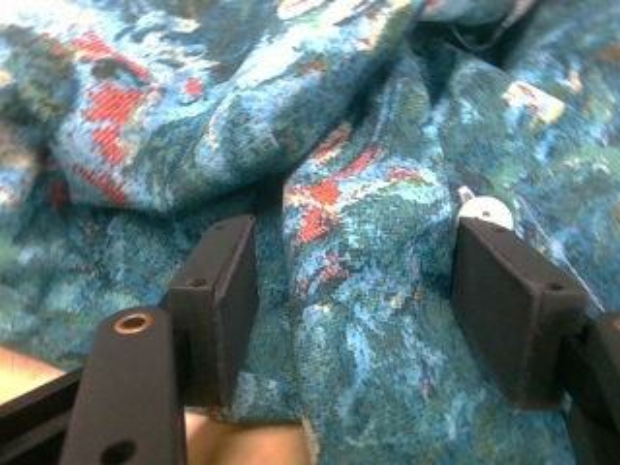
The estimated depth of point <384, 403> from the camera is 83 millimeters.
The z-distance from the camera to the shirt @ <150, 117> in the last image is 111 millimeters.
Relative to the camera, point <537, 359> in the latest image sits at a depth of 71 millimeters.
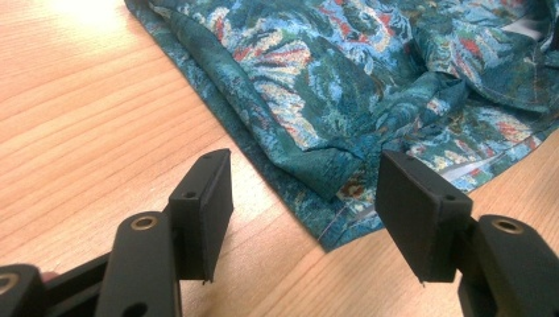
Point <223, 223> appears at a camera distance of 88 millimeters.
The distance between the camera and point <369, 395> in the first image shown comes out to 84 millimeters.
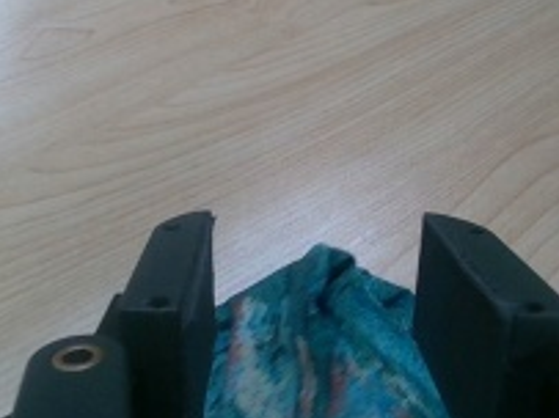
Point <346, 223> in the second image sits 119 millimeters from the camera.
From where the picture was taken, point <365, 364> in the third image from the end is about 85 millimeters away.
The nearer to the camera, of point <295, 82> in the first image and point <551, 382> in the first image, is point <551, 382> in the first image.
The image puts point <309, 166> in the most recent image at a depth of 216 millimeters.
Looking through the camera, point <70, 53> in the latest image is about 232 millimeters away.
